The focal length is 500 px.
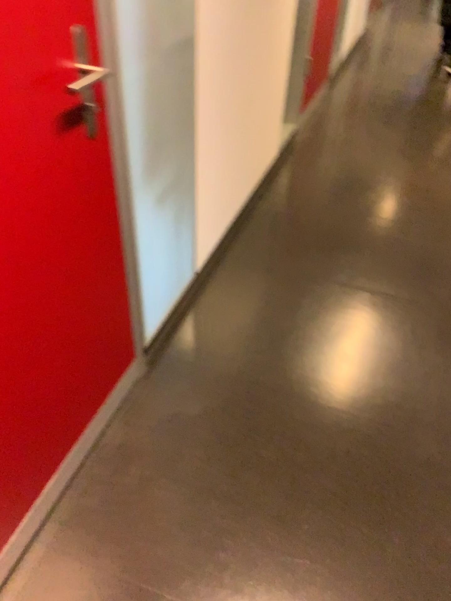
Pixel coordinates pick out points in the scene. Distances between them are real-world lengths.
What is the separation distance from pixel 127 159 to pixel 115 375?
2.29 feet

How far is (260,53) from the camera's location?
2.26 m

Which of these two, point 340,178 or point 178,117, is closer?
point 178,117

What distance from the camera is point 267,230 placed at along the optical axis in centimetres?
256

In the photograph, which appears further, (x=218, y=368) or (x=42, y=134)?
(x=218, y=368)

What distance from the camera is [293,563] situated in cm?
133

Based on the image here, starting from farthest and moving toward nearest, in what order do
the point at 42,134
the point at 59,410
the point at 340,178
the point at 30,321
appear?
1. the point at 340,178
2. the point at 59,410
3. the point at 30,321
4. the point at 42,134

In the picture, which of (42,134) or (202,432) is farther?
(202,432)

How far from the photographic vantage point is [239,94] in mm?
2123

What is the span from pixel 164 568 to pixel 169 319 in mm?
906

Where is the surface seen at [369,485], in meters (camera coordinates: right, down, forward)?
(0.43, 0.58, 1.51)

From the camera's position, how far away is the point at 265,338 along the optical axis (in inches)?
77.4

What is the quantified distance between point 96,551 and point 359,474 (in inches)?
31.1

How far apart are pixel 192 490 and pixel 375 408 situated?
2.26ft

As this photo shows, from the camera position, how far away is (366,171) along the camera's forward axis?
122 inches

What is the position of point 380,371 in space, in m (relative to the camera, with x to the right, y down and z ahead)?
(0.58, 0.28, 1.86)

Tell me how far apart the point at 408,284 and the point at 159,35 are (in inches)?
59.5

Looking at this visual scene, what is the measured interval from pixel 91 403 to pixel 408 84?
4.23m

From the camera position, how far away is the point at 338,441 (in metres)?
1.62

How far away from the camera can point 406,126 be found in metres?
3.72

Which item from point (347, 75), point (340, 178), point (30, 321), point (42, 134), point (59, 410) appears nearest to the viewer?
point (42, 134)

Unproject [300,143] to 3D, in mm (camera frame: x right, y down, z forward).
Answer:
(512, -1016, 3385)

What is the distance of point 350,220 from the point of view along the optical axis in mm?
2654
